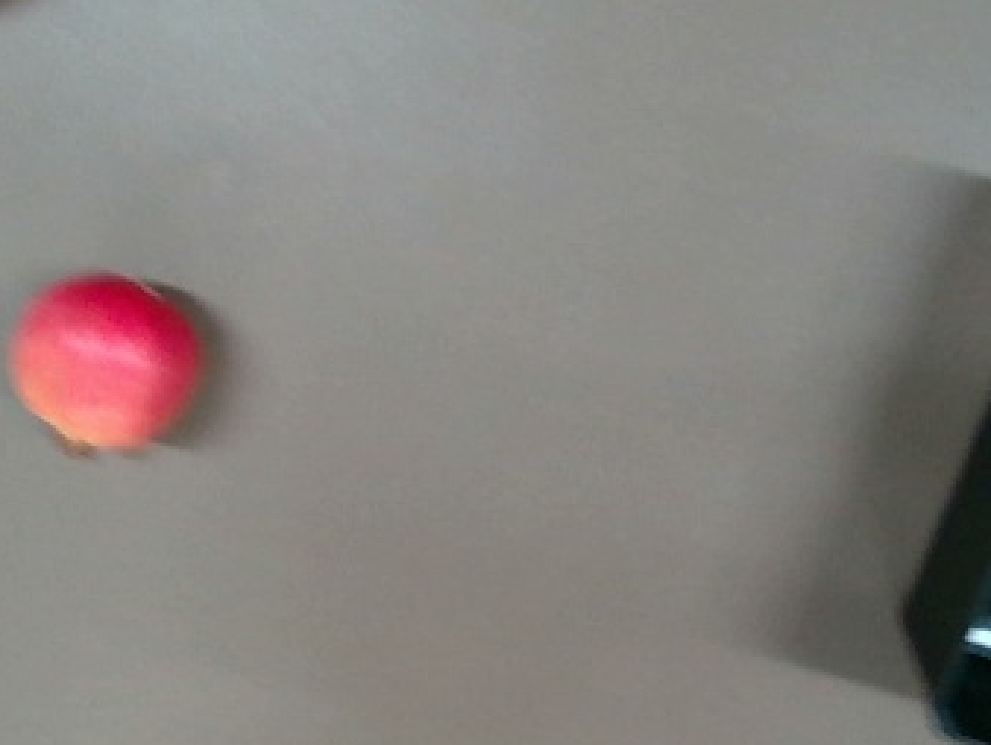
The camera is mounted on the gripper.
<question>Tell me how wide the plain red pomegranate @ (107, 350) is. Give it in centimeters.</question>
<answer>8.0 centimeters</answer>
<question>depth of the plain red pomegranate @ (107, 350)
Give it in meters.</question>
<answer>The camera is 0.498 meters from the plain red pomegranate @ (107, 350).</answer>
